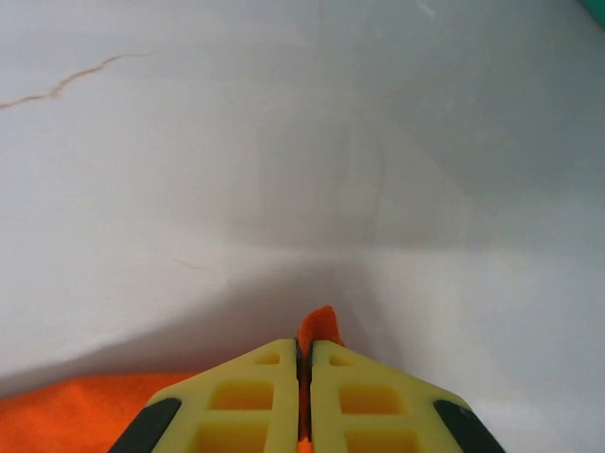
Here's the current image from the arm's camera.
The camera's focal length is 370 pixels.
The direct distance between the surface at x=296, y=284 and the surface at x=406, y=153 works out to six centimetres.
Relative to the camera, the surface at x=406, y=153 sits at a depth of twelve centimetres.
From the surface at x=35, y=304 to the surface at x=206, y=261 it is six centimetres.
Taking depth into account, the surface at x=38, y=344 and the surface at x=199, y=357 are six centimetres apart.
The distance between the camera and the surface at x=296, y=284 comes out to thirteen centimetres.
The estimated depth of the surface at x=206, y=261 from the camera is twelve centimetres.
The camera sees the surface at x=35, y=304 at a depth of thirteen centimetres.
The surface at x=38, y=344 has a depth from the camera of thirteen centimetres.
